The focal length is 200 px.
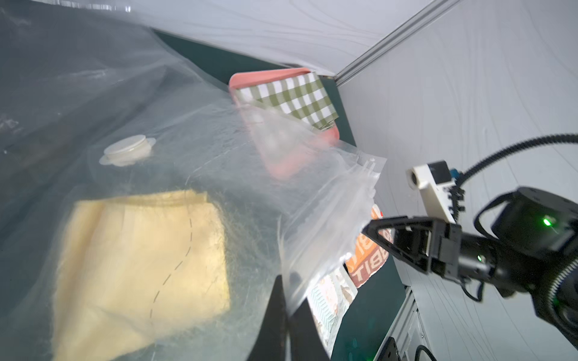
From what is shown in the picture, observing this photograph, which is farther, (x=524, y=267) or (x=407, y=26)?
(x=407, y=26)

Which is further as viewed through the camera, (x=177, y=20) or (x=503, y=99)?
(x=503, y=99)

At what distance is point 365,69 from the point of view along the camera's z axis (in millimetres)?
689

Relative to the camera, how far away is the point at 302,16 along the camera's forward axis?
428mm

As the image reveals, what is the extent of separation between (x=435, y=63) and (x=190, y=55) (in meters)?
0.623

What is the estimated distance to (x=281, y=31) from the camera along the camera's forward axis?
0.451 m

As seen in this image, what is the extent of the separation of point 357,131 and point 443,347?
73.4 centimetres

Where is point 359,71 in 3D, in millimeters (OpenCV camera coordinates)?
(253, -339, 697)

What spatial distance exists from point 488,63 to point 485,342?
2.378ft

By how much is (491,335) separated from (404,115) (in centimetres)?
64.7

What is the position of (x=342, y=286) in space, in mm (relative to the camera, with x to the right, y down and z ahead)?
(123, 227, 444)

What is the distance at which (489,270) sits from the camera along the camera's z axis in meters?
0.224

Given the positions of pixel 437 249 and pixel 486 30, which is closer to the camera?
pixel 437 249

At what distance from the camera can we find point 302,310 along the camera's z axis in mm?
72

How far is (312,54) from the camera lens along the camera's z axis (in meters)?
0.565

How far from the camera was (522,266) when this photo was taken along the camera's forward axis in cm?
22.0

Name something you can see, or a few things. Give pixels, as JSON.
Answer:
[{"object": "folded yellow towel", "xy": [140, 265]}]

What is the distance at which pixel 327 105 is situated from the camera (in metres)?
0.572
